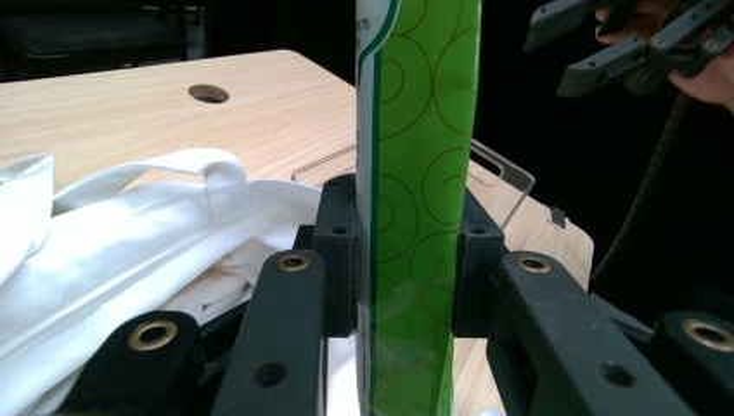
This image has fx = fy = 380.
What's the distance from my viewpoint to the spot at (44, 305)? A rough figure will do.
~17 centimeters
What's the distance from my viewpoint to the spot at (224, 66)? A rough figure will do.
~55 centimeters
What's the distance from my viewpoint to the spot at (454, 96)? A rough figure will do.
~7 centimeters
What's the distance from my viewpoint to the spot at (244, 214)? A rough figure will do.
~24 centimeters
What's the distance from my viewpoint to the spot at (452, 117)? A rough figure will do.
~7 centimeters
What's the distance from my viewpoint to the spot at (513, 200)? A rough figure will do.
~51 centimeters
